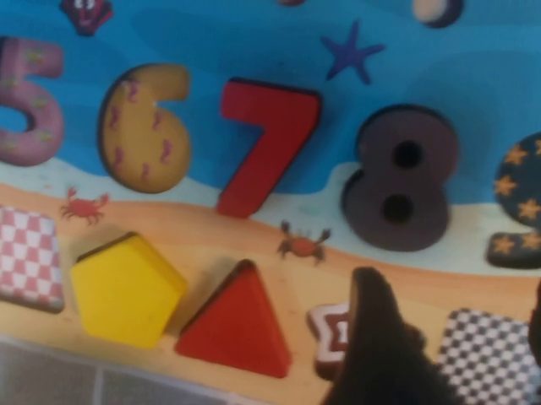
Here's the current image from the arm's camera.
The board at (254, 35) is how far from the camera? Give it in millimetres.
142 millimetres.
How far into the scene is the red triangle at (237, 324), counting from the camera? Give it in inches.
6.3 inches.
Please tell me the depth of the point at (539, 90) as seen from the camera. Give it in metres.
0.133 metres.
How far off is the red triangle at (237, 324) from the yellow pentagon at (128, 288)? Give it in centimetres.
3.6 centimetres.
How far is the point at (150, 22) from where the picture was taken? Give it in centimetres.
14.7 centimetres.
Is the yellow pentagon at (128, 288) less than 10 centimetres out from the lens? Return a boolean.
False
